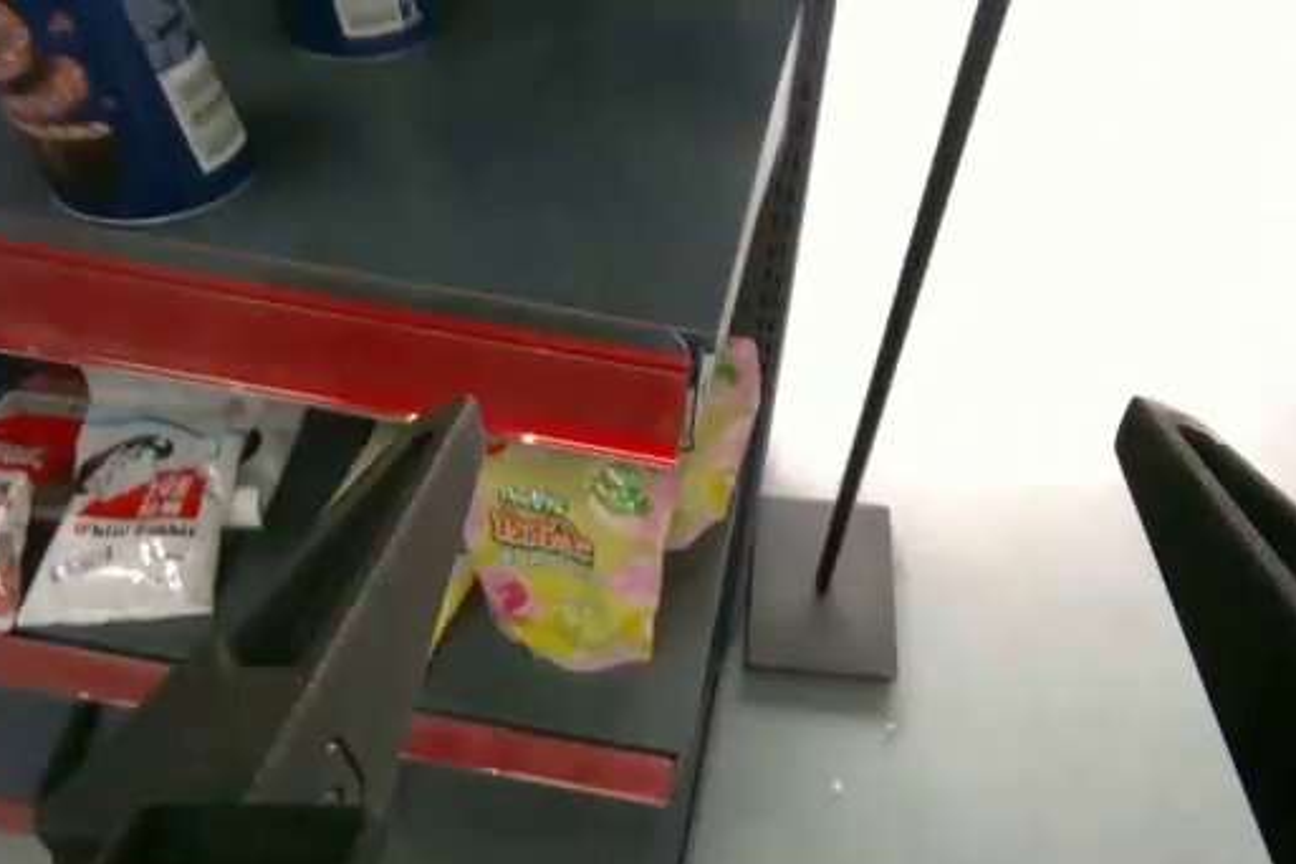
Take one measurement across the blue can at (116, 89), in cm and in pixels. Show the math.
Physical size ≈ 6.1 cm
Edge pixels: (22, 133), (202, 49)
Apparent size = √((202 - 22)² + (133 - 49)²) = 199 px
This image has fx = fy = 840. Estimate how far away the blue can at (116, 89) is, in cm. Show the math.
Distance = focal length · physical size / apparent size = 840 · 6.1 / 199 = 25.7 cm
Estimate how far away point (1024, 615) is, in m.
1.297
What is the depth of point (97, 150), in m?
0.265
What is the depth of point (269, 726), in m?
0.071
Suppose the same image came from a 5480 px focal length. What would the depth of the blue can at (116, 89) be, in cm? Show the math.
Distance = focal length · physical size / apparent size = 5480 · 6.1 / 199 = 168.0 cm
